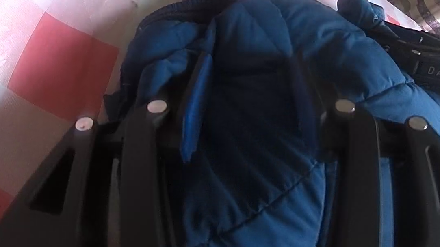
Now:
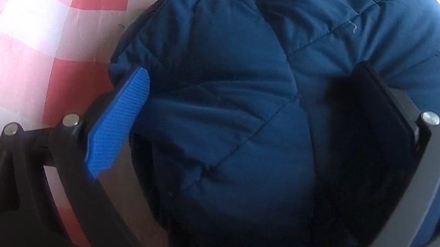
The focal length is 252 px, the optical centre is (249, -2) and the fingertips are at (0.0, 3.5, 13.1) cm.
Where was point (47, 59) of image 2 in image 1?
[35, 10]
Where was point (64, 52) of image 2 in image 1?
[58, 9]
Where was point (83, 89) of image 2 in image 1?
[68, 65]
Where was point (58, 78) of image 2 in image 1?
[42, 40]
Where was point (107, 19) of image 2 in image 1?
out of view
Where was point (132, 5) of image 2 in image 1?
out of view
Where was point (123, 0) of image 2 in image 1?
out of view
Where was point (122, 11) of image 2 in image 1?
out of view
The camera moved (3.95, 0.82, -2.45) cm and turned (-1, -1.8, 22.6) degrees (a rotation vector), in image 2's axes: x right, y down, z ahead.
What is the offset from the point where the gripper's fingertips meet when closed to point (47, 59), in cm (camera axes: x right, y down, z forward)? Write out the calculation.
In image 1: (35, 10)
Lens distortion: too large to triangulate
Depth by eye ≈ 14.2 cm
Right of the camera ≈ -15.5 cm
Down from the camera ≈ 4.6 cm
From the fingertips = (right, down, depth) − fingertips = (-15.5, 4.6, 14.2) − (0.0, 3.5, 13.1) = (-15.5, 1.1, 1.1) cm
Between the fingers? no
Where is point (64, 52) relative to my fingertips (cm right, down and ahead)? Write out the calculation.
In image 1: (58, 9)
Lens distortion: too large to triangulate
Depth by eye ≈ 15.7 cm
Right of the camera ≈ -14.7 cm
Down from the camera ≈ 4.2 cm
From the fingertips = (right, down, depth) − fingertips = (-14.7, 4.2, 15.7) − (0.0, 3.5, 13.1) = (-14.7, 0.7, 2.6) cm
Between the fingers? no
